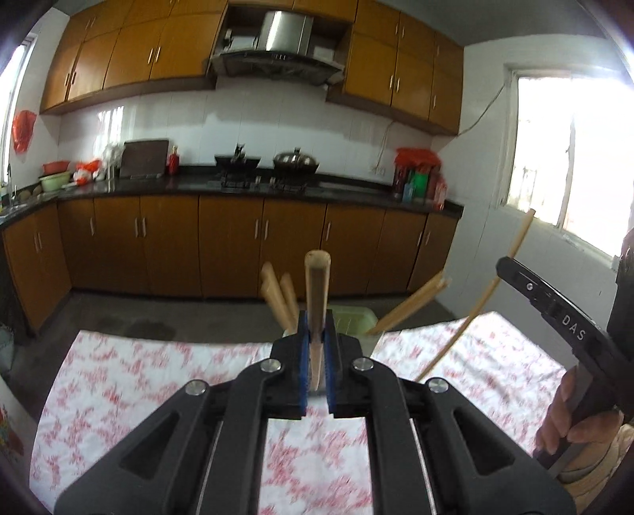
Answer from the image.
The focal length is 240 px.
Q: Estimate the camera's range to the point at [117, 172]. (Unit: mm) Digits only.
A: 1269
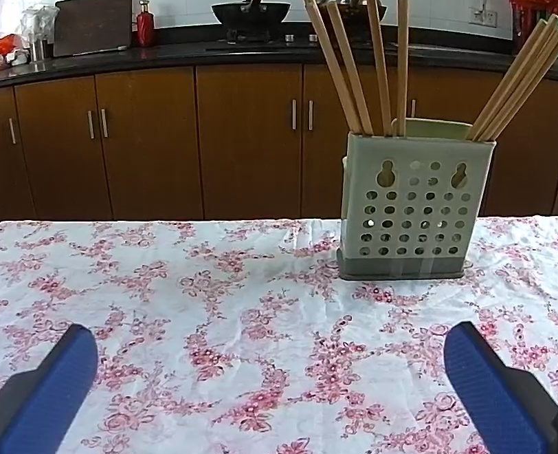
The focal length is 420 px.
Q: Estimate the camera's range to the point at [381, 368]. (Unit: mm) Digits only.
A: 274
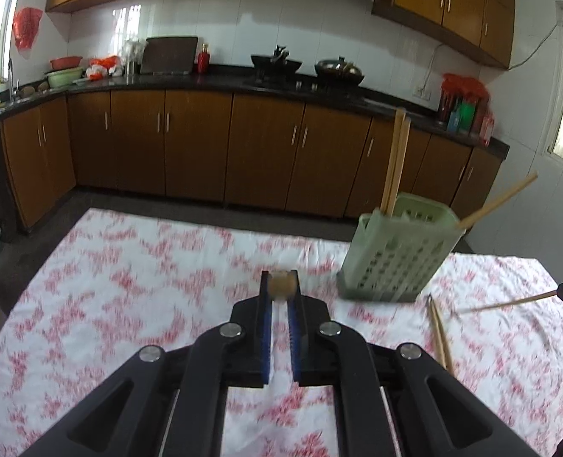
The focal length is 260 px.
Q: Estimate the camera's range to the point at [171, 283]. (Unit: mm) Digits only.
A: 290
